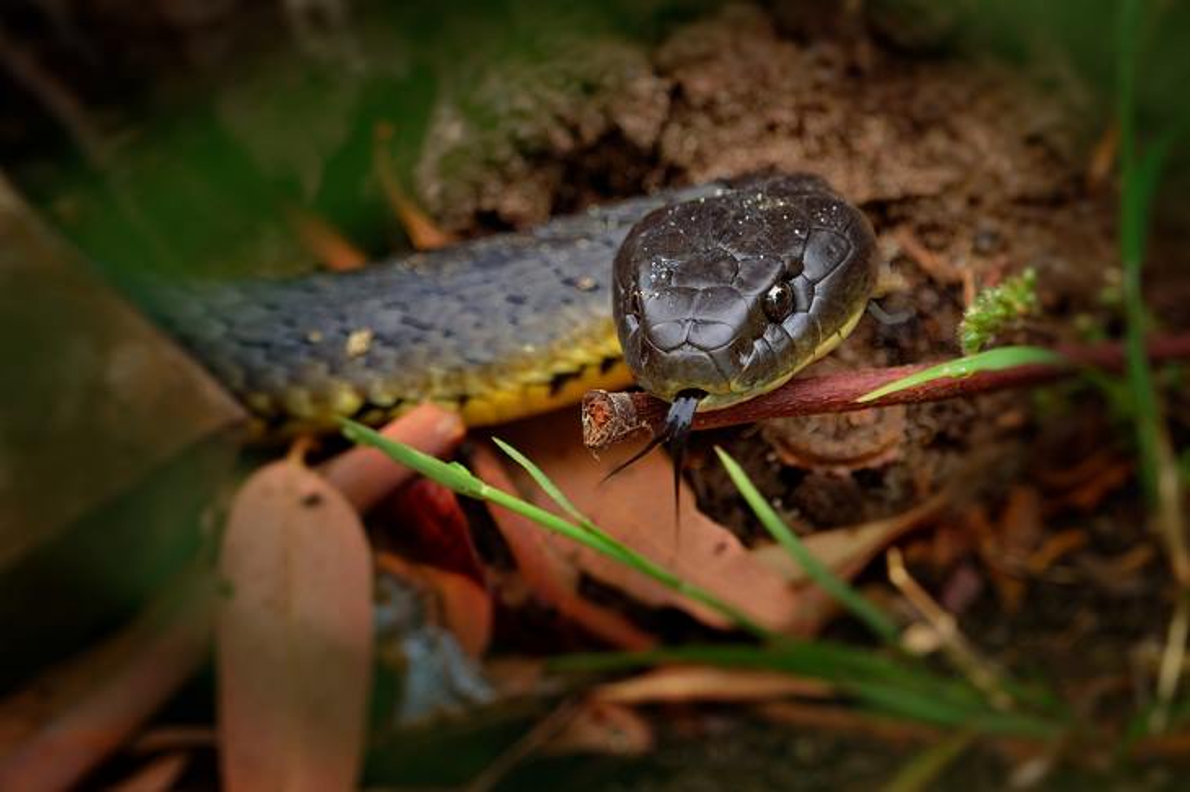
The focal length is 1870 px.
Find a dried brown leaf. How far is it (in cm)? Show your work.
Pixel: (651, 528)
Edges: (511, 431), (801, 629)
Apparent span = √((801 - 511)² + (629 - 431)²) = 351 px
Real span ≈ 3.9 cm
Distance = focal length × real span / apparent span = 1870 × 3.9 / 351 = 20.8 cm
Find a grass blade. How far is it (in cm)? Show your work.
Pixel: (546, 520)
Edges: (341, 422), (778, 638)
Apparent span = √((778 - 341)² + (638 - 422)²) = 487 px
Real span ≈ 5.4 cm
Distance = focal length × real span / apparent span = 1870 × 5.4 / 487 = 20.7 cm
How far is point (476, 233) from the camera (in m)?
0.27
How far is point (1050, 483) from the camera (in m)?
0.30
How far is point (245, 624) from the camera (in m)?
0.26
